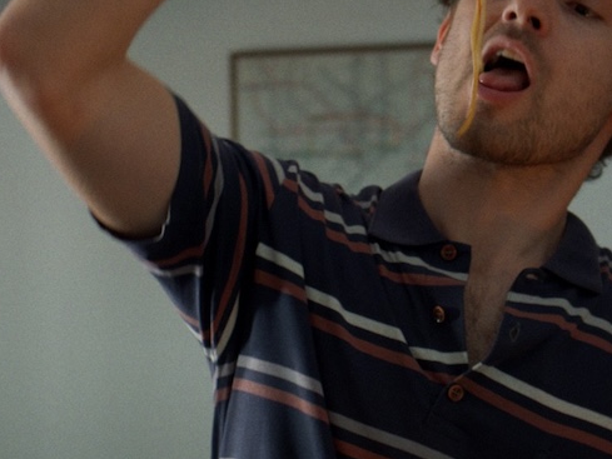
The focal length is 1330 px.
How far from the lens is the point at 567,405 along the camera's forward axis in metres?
1.28

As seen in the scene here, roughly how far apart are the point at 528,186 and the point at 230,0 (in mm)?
3832

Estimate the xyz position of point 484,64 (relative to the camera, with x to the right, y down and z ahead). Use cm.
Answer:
(19, -18, 144)

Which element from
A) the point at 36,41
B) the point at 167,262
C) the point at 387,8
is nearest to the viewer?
the point at 36,41

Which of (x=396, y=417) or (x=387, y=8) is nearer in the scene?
(x=396, y=417)

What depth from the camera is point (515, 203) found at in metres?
1.45

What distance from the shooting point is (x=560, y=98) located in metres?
1.44

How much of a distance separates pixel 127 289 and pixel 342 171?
1010 millimetres

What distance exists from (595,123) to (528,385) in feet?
1.20

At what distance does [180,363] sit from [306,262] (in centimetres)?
385

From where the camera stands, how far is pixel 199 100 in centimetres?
515

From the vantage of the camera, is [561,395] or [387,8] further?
[387,8]

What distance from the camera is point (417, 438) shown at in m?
1.26

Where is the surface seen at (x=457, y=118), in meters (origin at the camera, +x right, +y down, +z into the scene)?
(0.16, -0.12, 1.40)

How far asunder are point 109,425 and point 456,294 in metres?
4.12

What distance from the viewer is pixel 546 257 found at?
143cm

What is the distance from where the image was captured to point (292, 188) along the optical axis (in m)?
1.38

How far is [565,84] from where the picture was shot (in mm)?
1449

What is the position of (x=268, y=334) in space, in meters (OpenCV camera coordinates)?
(-0.04, 0.10, 1.32)

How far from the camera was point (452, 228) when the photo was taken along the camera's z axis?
1.43m

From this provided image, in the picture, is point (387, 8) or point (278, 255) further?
point (387, 8)

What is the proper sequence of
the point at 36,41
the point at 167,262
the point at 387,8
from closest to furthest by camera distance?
1. the point at 36,41
2. the point at 167,262
3. the point at 387,8

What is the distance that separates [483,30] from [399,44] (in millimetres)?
3451
